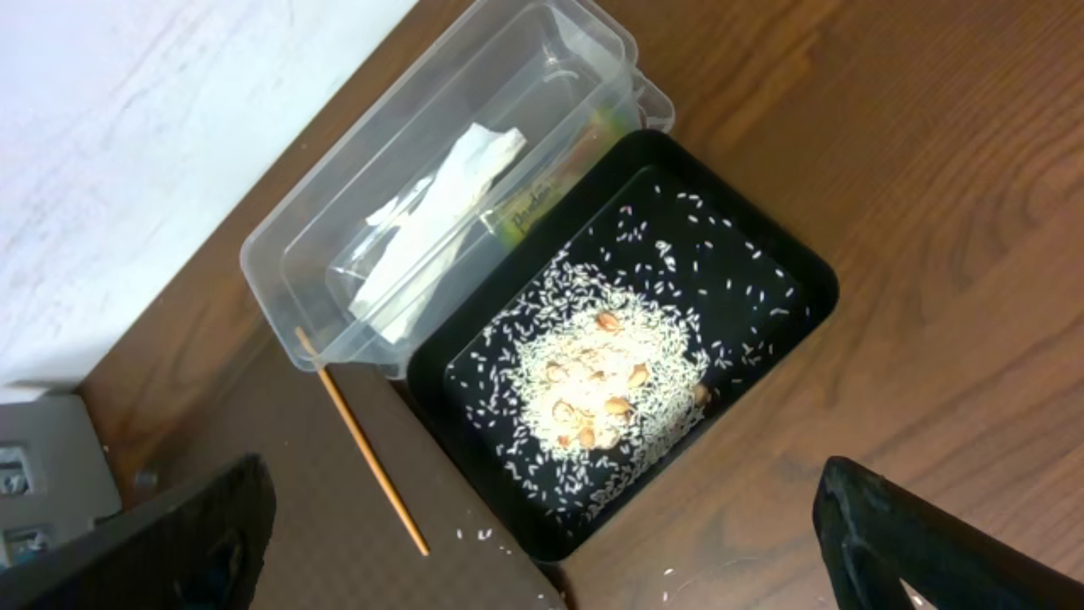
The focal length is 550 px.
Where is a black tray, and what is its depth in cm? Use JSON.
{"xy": [766, 278], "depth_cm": 38.2}
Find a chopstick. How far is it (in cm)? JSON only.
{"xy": [332, 387], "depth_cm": 49.1}
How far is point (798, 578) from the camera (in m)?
0.341
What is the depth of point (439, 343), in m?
0.443
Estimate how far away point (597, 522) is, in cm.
38.6
